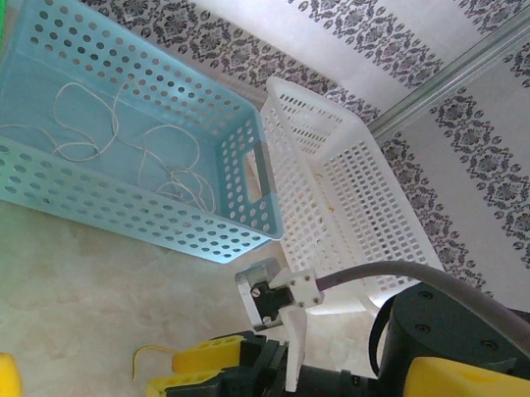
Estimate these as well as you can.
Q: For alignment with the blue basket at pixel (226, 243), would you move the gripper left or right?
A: right
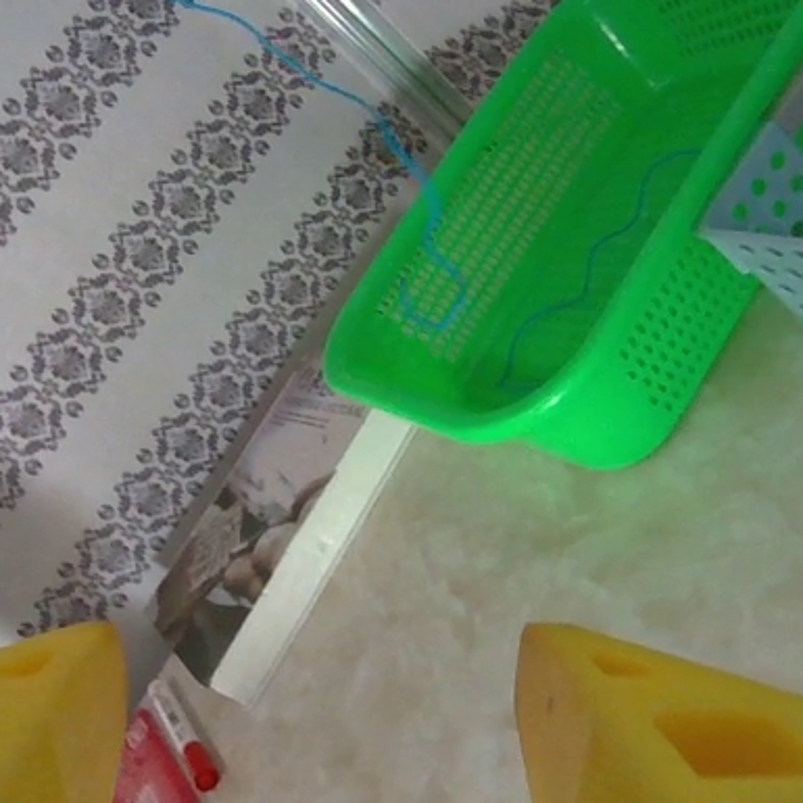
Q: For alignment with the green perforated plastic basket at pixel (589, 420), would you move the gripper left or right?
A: right
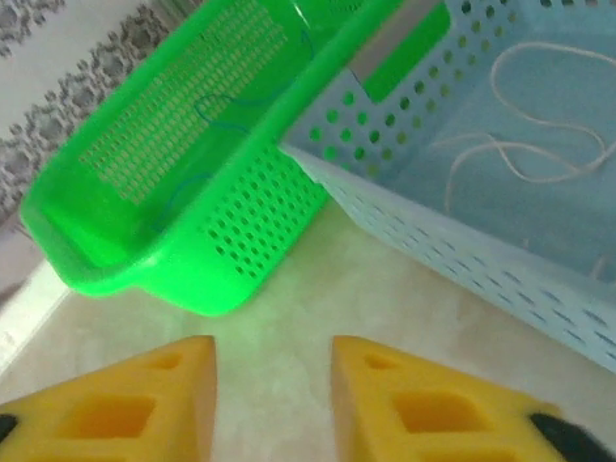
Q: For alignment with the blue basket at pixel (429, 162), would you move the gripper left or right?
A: right
